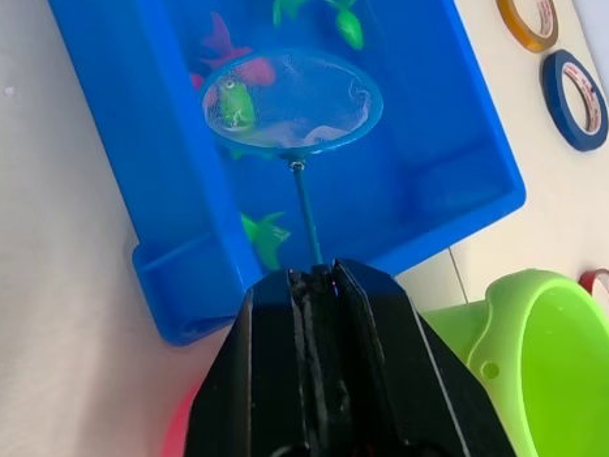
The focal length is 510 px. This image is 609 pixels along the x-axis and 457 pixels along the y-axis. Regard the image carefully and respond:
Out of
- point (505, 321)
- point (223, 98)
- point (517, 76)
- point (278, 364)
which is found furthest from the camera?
point (517, 76)

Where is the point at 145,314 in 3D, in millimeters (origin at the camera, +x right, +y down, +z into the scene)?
(-70, 37, 222)

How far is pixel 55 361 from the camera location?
0.641ft

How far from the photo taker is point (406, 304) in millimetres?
73

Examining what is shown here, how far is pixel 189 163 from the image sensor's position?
18.2cm

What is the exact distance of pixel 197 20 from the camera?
25.8cm

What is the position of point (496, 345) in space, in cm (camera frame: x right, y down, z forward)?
(8.9, 5.4, 23.9)

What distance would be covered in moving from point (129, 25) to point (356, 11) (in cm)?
17.6

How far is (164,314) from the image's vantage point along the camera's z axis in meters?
0.216

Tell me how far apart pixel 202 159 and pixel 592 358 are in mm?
239

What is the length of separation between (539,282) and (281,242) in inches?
5.00

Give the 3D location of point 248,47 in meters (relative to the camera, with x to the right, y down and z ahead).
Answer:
(-0.030, -0.095, 0.273)

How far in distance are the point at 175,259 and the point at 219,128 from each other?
6.1cm

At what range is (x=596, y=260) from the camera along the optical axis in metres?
0.516

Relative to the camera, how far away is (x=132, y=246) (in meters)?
0.226

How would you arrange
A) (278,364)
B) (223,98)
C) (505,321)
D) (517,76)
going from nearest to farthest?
(278,364), (223,98), (505,321), (517,76)

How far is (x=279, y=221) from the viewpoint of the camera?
261 millimetres

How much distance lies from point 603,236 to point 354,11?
38.0 centimetres

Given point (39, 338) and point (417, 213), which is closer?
point (39, 338)

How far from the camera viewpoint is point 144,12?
180mm

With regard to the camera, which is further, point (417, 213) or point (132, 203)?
point (417, 213)

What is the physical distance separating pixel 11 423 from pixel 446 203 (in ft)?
0.832

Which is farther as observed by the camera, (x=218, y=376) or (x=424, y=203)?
(x=424, y=203)
